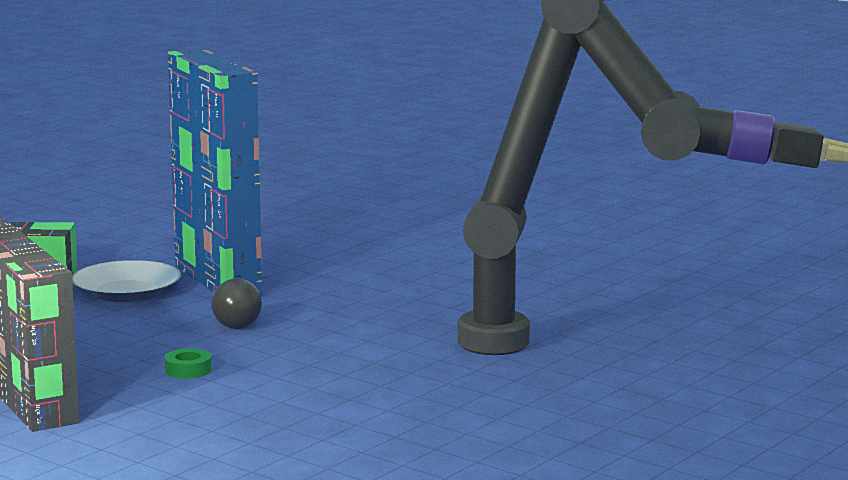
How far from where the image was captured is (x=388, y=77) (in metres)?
4.177

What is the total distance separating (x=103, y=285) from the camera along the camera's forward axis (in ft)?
9.079

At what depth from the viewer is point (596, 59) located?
238.7 centimetres

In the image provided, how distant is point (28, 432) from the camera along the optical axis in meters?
2.250

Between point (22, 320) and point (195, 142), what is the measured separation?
1.884ft

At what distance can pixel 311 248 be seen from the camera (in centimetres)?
295.8

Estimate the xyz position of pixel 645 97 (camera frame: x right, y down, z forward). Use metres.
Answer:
(0.268, -0.172, 2.369)

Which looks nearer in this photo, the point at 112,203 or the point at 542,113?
the point at 542,113

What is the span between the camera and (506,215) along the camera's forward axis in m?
2.453

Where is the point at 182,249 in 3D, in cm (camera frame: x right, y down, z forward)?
(-34.9, 1.4, 283.5)

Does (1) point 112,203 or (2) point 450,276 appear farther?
(1) point 112,203

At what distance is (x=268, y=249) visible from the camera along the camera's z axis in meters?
2.953

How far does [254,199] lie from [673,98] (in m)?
0.631

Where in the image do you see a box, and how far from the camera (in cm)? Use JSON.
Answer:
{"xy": [215, 168], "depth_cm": 267.8}

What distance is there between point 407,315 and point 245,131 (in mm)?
332

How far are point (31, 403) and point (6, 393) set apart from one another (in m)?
0.095

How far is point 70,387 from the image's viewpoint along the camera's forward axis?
2260 millimetres

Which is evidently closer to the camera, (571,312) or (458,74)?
(571,312)
